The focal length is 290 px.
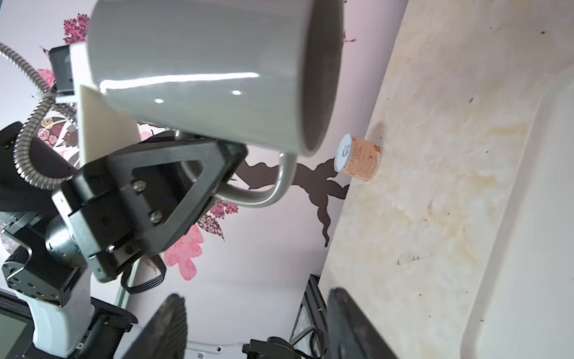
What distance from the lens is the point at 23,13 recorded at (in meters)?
0.600

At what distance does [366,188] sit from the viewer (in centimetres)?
60.1

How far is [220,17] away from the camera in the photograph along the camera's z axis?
0.110 meters

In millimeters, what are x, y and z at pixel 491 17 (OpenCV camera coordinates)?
(256, -192, 374)

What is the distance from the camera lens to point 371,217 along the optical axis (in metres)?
0.545

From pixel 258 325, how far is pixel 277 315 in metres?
0.055

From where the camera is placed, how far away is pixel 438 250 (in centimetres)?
36.9

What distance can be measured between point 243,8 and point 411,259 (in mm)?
384

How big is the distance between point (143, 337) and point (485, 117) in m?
0.390

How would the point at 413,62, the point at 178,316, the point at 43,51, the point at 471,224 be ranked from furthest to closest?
the point at 43,51 > the point at 413,62 > the point at 471,224 > the point at 178,316

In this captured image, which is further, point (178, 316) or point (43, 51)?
point (43, 51)

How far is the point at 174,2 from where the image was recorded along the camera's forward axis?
11.5 cm

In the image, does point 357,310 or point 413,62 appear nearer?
point 357,310

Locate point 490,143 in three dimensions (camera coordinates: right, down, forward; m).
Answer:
(0.214, -0.039, 0.333)

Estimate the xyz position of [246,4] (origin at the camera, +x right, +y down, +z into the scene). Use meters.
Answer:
(-0.016, -0.066, 0.108)

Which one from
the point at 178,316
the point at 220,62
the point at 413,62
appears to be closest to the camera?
the point at 178,316

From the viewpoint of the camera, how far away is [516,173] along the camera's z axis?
0.292 m

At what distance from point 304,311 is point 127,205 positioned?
0.629 meters

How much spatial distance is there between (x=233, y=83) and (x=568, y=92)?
0.296 m

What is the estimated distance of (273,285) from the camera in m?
0.777

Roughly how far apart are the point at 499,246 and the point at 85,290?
427 mm

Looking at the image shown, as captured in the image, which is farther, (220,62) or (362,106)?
(362,106)

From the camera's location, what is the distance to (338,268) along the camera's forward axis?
2.047 feet
